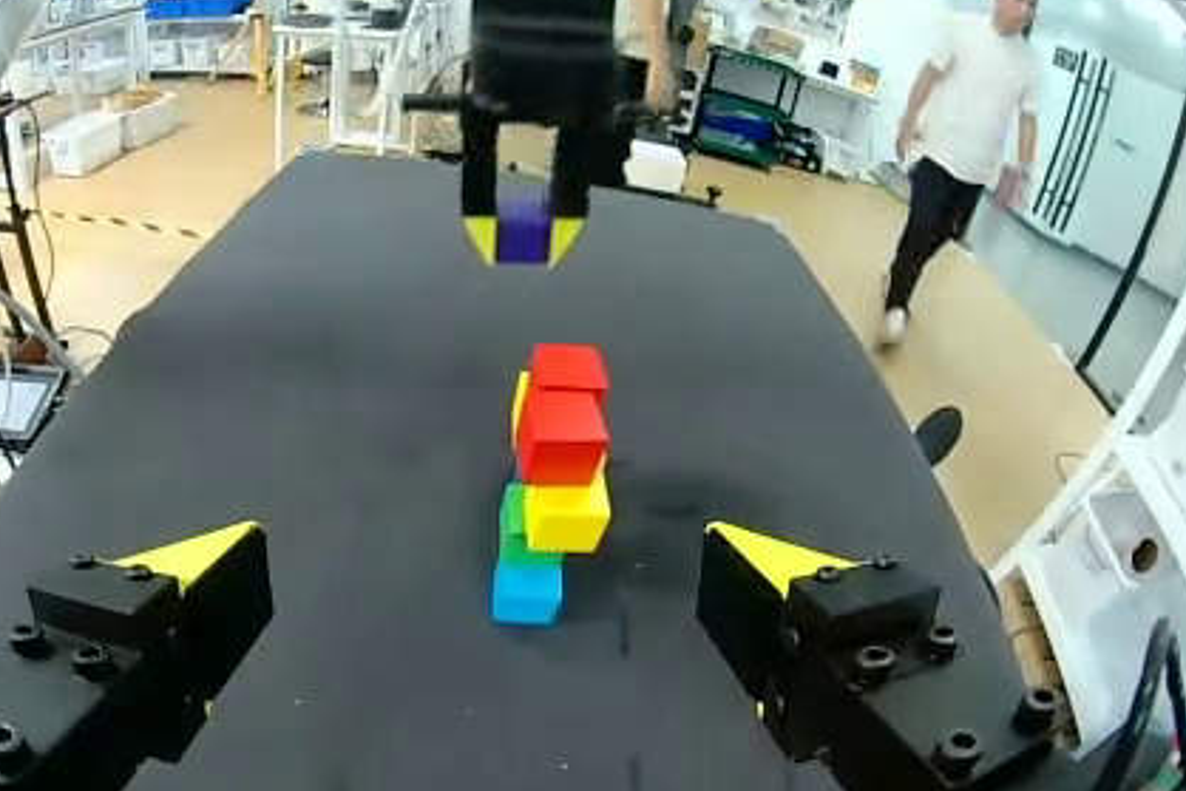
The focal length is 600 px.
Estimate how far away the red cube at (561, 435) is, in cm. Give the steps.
Physical size ≈ 3.9 cm
Edges: (561, 389), (561, 483)
Size in the image = 483 − 389 = 94 px
Distance = focal length × physical size ÷ size in the image = 600 × 3.9 ÷ 94 = 24.9 cm
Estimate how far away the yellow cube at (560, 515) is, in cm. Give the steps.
Physical size ≈ 3.6 cm
Edges: (526, 523), (609, 506)
Size in the image = √((609 − 526)² + (523 − 506)²) = 85 px
Distance = focal length × physical size ÷ size in the image = 600 × 3.6 ÷ 85 = 25.4 cm
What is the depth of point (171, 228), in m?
2.074
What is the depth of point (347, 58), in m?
2.709
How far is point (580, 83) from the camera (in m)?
0.234
